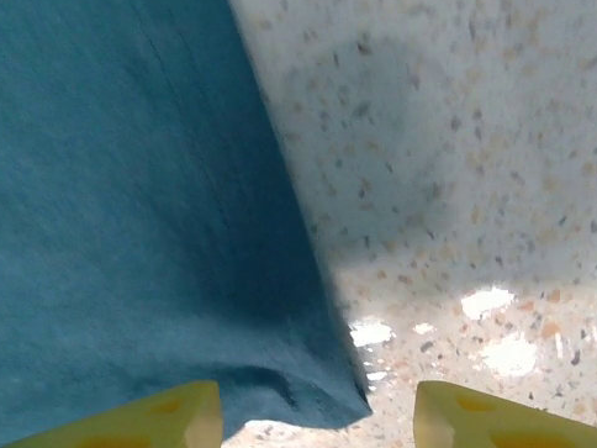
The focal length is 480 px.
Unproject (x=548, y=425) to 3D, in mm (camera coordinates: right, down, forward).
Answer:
(37, 30, 70)

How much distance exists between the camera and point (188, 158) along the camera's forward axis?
0.11 meters

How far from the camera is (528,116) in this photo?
0.10 meters

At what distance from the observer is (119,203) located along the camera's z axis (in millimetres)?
111

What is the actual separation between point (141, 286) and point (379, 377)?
0.205 feet

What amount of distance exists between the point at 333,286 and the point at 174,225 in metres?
0.04

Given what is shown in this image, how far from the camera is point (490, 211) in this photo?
10.8 centimetres

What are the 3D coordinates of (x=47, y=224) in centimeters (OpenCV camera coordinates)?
(-5.9, 0.0, 11.4)

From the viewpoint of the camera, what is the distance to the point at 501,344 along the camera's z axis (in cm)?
11.6

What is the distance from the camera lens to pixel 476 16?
0.323 feet

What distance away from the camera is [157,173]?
10.9 cm

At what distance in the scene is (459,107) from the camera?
0.10m

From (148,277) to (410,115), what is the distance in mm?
70

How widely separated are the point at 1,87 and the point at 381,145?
0.08m

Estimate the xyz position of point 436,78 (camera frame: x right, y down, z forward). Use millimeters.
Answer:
(29, -31, 102)

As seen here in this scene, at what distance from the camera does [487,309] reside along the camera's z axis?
0.374 ft

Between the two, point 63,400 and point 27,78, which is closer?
point 27,78

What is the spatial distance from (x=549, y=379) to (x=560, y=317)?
0.02 m

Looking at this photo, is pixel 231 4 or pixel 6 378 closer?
pixel 231 4

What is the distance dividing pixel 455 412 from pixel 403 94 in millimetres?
64
